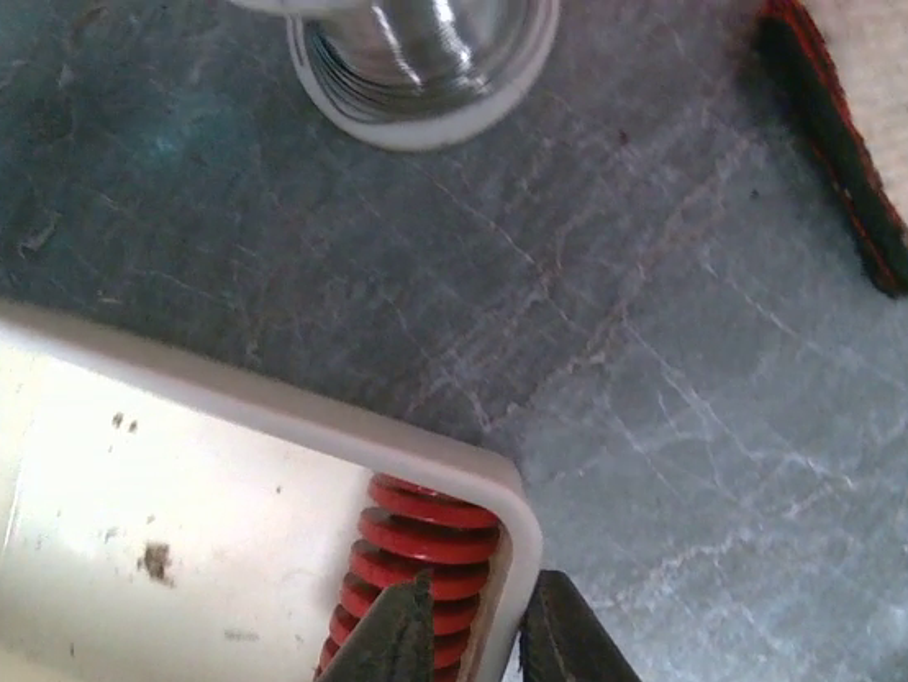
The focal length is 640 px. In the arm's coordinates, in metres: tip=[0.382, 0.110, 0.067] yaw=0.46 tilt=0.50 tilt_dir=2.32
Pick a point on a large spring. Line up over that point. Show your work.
Large spring: at (418, 528)
Where the gripper would land: (481, 573)
Error right in the picture ≈ -0.012 m
Error up in the picture ≈ 0.007 m
Picture right, in the arm's axes = (cos(yaw), sin(yaw)) = (cos(0.46), sin(0.46)) = (0.896, 0.444)
Picture up, in the arm's axes = (-sin(yaw), cos(yaw)) = (-0.444, 0.896)
Move = error right × picture right + error up × picture up = -0.012 × (0.896, 0.444) + 0.007 × (-0.444, 0.896) = (-0.014, 0.001) m
Goal = tip + move = (0.382, 0.110) + (-0.014, 0.001) = (0.368, 0.111) m
Length of the move = √((-0.014)² + 0.001²) = 0.014 m
Lined up already (within 0.02 m)? 0.014 < 0.02, so yes
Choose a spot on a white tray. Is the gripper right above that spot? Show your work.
White tray: at (97, 450)
Where the gripper would land: (481, 573)
Error right in the picture ≈ -0.100 m
Error up in the picture ≈ 0.019 m
Picture right, in the arm's axes = (cos(yaw), sin(yaw)) = (cos(0.46), sin(0.46)) = (0.896, 0.444)
Picture up, in the arm's axes = (-sin(yaw), cos(yaw)) = (-0.444, 0.896)
Move = error right × picture right + error up × picture up = -0.100 × (0.896, 0.444) + 0.019 × (-0.444, 0.896) = (-0.098, -0.027) m
Goal = tip + move = (0.382, 0.110) + (-0.098, -0.027) = (0.284, 0.083) m
Length of the move = √((-0.098)² + (-0.027)²) = 0.102 m
Lined up (within 0.02 m)? 0.102 ≥ 0.02, so no
